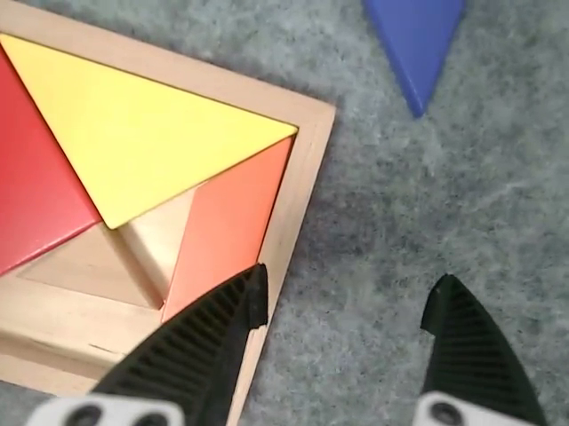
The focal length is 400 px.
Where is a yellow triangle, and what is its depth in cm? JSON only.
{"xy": [140, 139], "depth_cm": 13.3}
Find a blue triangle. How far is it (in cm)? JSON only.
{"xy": [413, 28], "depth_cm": 12.7}
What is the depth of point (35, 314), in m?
0.146
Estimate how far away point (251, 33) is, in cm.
13.7
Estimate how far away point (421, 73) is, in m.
0.129
